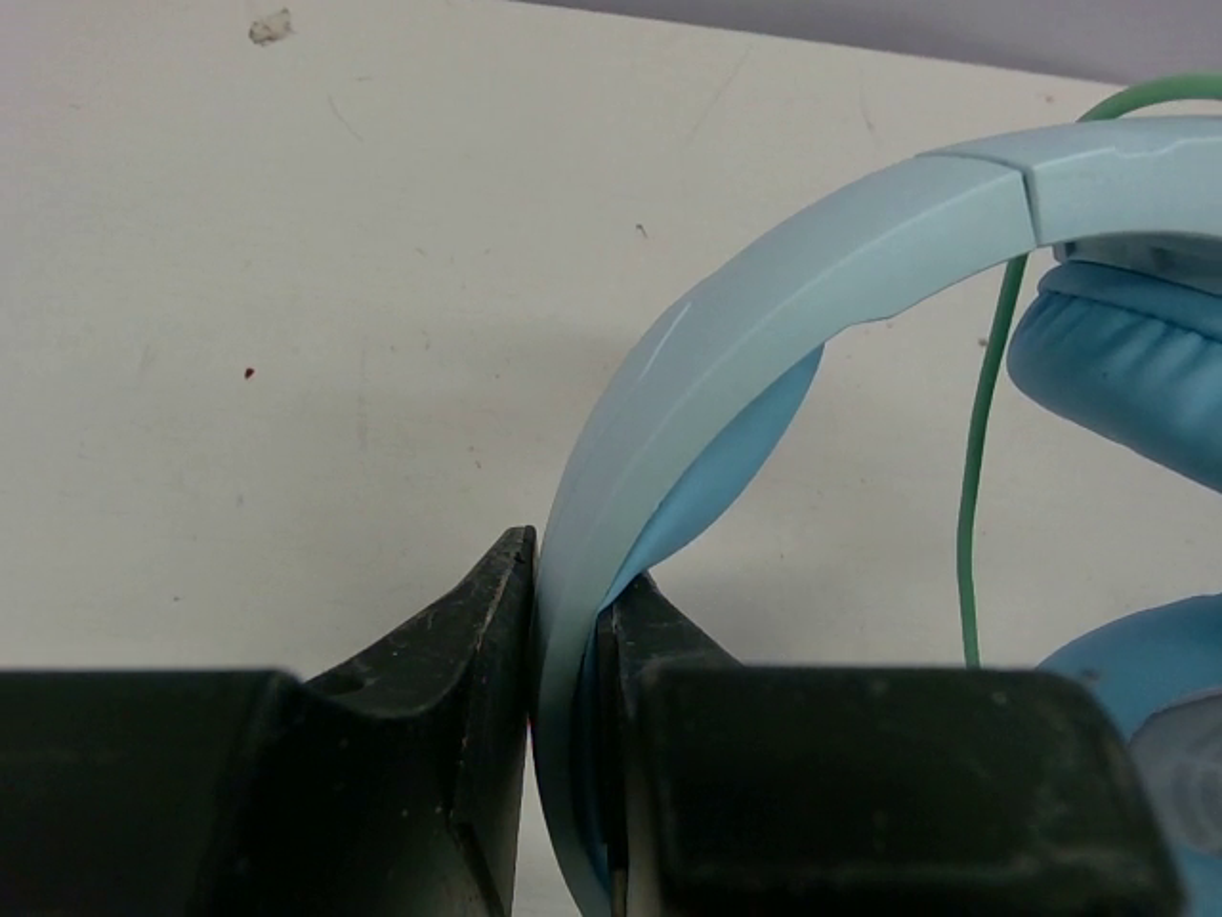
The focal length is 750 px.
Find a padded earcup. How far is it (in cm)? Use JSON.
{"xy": [1117, 348], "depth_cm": 10.9}
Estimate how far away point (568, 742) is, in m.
0.109
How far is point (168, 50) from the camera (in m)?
0.448
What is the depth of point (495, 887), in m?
0.089
